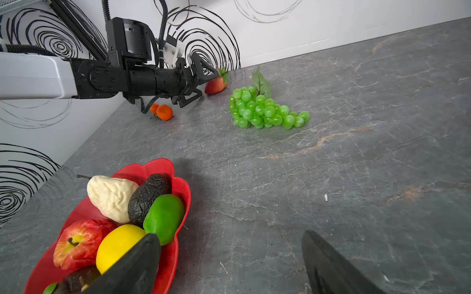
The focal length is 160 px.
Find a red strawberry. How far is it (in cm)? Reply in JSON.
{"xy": [216, 85], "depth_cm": 45.2}
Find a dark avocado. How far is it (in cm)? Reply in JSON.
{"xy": [156, 186], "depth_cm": 25.8}
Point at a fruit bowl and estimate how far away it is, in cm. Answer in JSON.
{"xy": [46, 274], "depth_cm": 23.9}
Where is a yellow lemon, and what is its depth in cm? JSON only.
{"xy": [126, 235], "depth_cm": 21.0}
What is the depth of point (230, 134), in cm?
35.0
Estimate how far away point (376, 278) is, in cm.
15.4
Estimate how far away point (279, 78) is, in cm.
41.4
